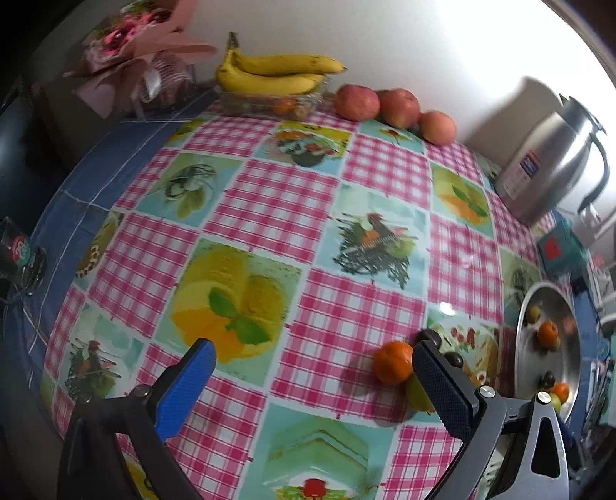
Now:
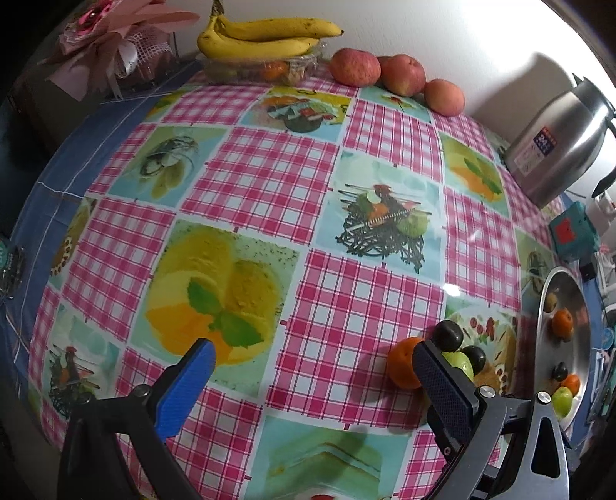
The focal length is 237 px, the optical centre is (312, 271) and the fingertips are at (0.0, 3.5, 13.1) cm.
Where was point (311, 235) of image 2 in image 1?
[312, 256]
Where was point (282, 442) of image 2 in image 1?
[282, 427]
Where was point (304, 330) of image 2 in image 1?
[304, 333]
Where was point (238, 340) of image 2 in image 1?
[249, 339]
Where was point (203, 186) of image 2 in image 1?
[223, 211]
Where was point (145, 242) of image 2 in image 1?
[171, 255]
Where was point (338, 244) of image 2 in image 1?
[335, 263]
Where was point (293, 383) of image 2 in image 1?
[294, 376]
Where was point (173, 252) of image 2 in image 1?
[196, 265]
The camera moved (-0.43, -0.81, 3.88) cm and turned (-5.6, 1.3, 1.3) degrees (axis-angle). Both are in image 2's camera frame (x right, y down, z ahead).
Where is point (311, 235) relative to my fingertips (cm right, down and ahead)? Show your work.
Match in image 1: (312, 256)
Lens distortion: small
Without the rotation = (312, 256) rotated by (5.6, -1.3, -1.3) degrees = (306, 233)
Disparity in x = 306 - 311 = -5 px, too small to triangulate
Estimated depth ≈ 18.5 cm
Right of the camera = (x - centre x) × depth / focal length = (311 - 312) × 18.5 / 237 = -0.1 cm
Down from the camera = (y - centre y) × depth / focal length = (235 - 271) × 18.5 / 237 = -2.8 cm
Offset = (right, down, depth) - fingertips = (-0.1, -2.8, 18.5) - (0.0, 3.5, 13.1) = (-0.1, -6.3, 5.4) cm
Would the fingertips close on that exact spot? no
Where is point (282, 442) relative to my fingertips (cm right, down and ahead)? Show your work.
Match in image 1: (282, 427)
Lens distortion: too large to triangulate
Estimated depth ≈ 13.1 cm
Right of the camera ≈ -2.0 cm
Down from the camera ≈ 11.8 cm
Offset = (right, down, depth) - fingertips = (-2.0, 11.8, 13.1) - (0.0, 3.5, 13.1) = (-2.0, 8.3, 0.0) cm
Would the fingertips close on that exact spot? no
